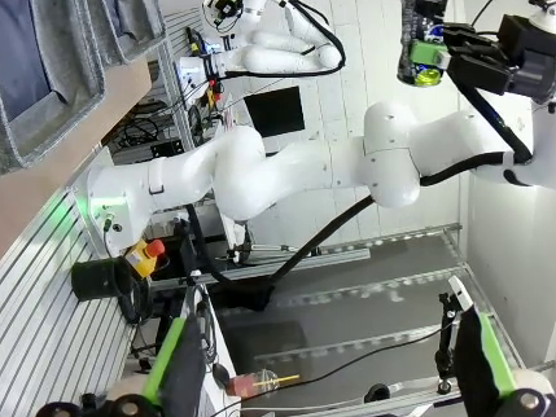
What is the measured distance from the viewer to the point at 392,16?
3421mm

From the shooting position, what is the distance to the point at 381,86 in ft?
12.068

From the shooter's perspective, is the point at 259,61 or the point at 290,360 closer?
the point at 259,61

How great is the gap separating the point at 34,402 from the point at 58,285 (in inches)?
9.58

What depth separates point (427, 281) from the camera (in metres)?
3.761

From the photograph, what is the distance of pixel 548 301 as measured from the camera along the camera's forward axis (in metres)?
2.627

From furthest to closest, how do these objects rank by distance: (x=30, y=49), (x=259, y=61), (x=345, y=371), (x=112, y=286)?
(x=345, y=371) → (x=259, y=61) → (x=112, y=286) → (x=30, y=49)

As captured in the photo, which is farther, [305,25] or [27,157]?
[305,25]

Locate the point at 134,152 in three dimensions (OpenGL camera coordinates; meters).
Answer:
(-0.683, 0.264, -2.149)

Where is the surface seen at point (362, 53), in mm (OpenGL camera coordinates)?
(662, 1233, -3566)

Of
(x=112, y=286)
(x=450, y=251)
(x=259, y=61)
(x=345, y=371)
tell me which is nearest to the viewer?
(x=112, y=286)

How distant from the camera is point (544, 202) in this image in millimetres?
2589

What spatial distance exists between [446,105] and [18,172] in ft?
12.409

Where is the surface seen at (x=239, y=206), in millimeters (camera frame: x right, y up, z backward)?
(-78, 4, -939)

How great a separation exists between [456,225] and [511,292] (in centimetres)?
108.1

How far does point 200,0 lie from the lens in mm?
3364

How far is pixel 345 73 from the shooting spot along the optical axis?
363.1 centimetres

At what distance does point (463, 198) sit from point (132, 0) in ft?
12.055

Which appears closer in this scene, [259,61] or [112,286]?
[112,286]

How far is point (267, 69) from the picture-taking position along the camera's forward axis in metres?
2.049

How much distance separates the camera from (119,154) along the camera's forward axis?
216.7 cm

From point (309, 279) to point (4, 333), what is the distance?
11.448ft

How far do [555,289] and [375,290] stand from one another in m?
1.533
